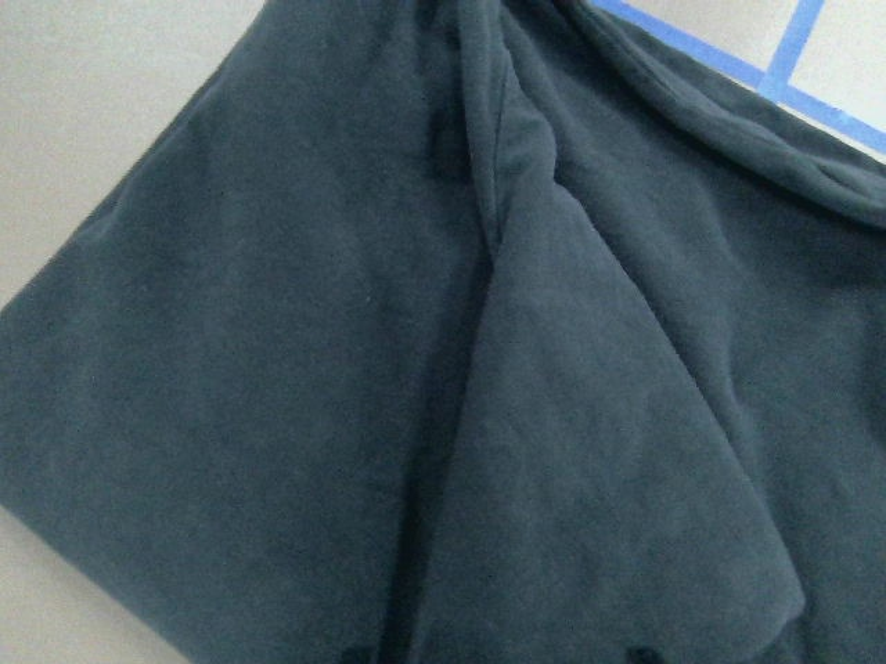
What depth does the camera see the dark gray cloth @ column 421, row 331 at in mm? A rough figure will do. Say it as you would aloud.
Two hundred millimetres

